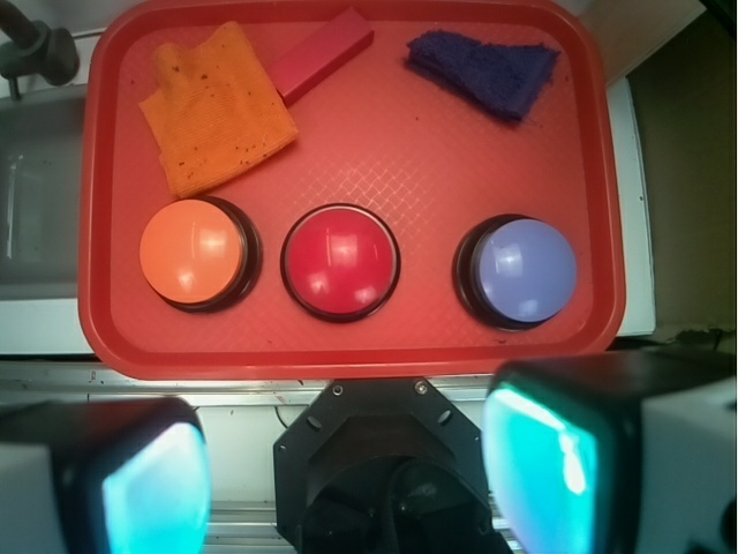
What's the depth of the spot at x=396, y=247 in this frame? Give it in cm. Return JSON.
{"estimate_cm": 27.7}
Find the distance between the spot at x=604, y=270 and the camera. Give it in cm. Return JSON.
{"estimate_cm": 28.7}
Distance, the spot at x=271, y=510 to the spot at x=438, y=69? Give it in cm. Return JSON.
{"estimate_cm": 36.2}
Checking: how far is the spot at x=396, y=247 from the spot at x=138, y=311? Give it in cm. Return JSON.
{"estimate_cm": 20.2}
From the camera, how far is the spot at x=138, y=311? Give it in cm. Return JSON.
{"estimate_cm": 28.7}
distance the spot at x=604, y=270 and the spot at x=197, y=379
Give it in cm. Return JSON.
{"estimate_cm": 32.0}
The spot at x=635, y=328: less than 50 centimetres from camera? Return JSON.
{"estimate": true}
